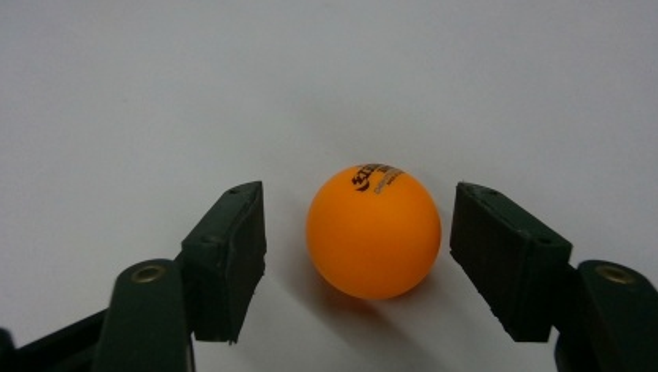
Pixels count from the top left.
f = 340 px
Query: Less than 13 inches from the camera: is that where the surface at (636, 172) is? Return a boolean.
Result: True
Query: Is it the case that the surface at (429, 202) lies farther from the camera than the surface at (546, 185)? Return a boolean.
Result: False
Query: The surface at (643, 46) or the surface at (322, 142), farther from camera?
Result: surface at (643, 46)
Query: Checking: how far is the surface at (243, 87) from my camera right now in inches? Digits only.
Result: 5.9
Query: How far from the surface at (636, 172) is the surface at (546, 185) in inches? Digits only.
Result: 1.5
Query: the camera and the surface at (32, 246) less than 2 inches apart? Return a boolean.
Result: False
